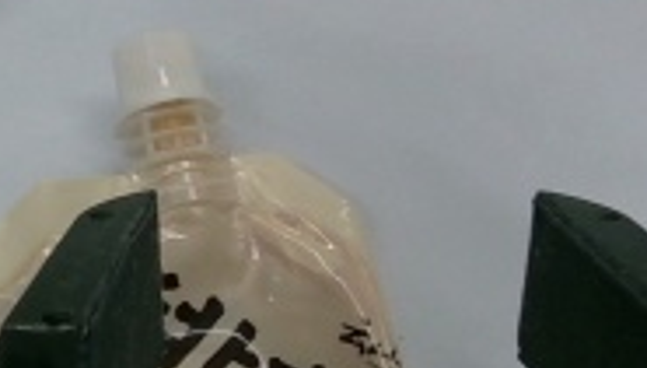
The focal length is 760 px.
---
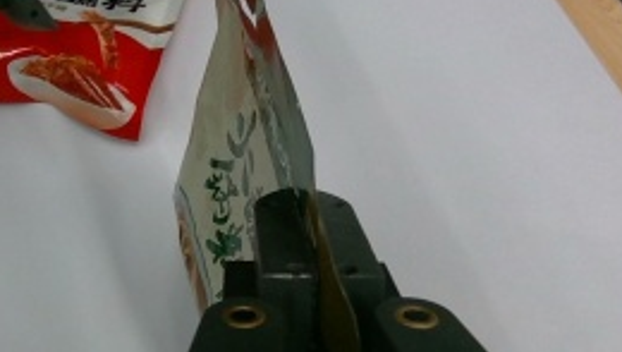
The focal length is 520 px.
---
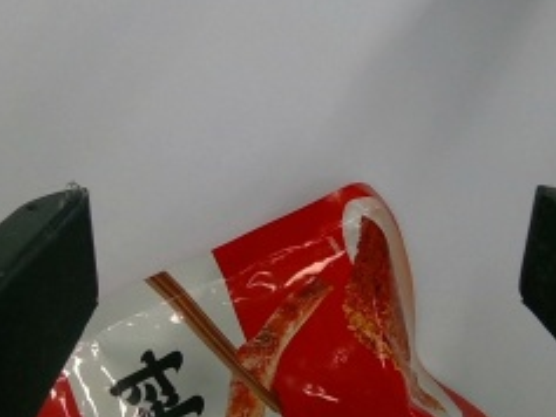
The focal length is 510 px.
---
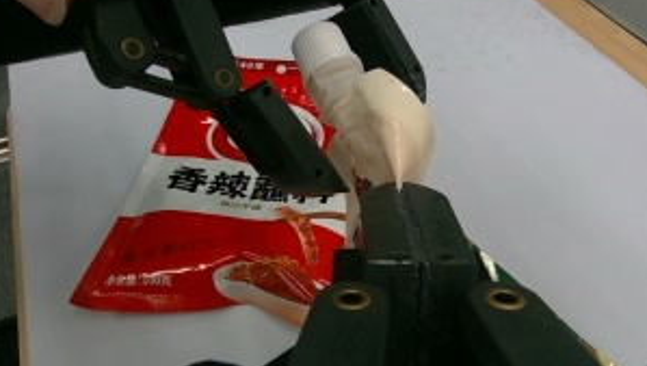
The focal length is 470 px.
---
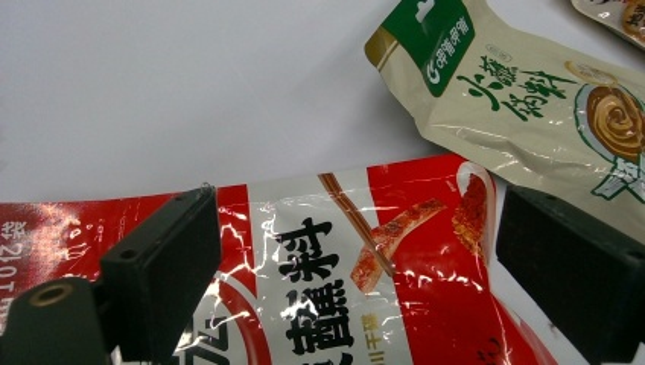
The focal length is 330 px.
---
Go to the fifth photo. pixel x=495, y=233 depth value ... 157 mm
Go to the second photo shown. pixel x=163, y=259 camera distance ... 267 mm
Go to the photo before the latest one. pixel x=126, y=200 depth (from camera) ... 320 mm
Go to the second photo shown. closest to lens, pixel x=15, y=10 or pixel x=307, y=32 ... Pixel x=15, y=10
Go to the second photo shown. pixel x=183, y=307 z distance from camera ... 259 mm
